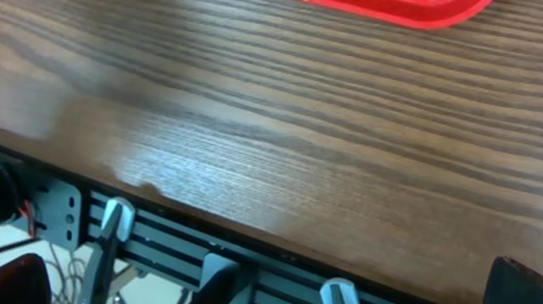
fingertips to the black rail at [291, 296]: 30.4 centimeters.
